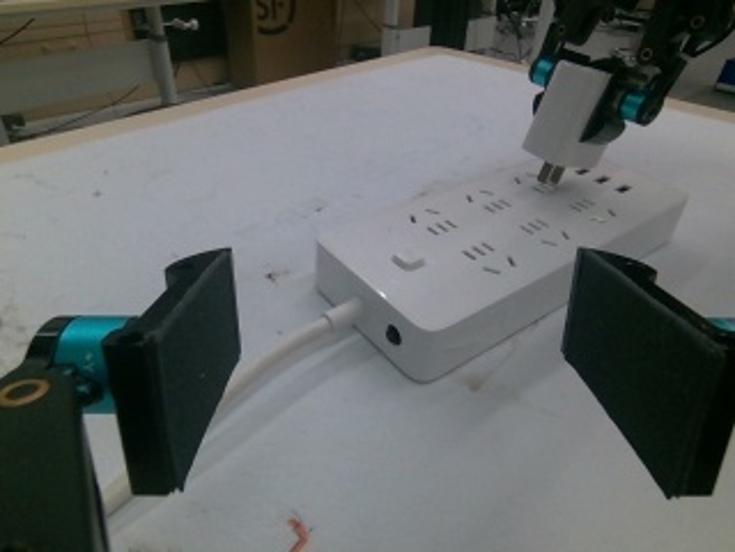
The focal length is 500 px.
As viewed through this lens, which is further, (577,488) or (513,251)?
(513,251)

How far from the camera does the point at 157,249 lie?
28.2 centimetres

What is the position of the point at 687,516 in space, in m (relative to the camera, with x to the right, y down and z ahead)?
(0.108, 0.081, 0.169)

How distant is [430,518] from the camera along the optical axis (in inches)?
6.46

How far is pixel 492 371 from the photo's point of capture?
8.58 inches

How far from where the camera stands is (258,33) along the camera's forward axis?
8.092 feet

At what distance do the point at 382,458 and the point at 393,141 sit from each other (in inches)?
11.88

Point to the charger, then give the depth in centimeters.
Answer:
[573,113], 26.0 centimeters

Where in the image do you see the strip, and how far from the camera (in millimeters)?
[469, 265], 229 millimeters

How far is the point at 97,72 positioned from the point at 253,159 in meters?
1.643

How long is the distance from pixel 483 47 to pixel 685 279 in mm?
2498

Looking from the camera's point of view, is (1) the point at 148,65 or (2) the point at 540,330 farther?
(1) the point at 148,65

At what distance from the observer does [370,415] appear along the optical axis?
0.196 m

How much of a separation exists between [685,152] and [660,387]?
0.438m

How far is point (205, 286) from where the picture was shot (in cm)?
8.8

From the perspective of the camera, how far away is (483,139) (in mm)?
438

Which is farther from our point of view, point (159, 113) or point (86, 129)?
point (159, 113)

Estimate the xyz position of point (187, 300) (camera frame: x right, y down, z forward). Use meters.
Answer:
(-0.029, 0.004, 0.081)

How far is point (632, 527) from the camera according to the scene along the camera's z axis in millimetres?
165
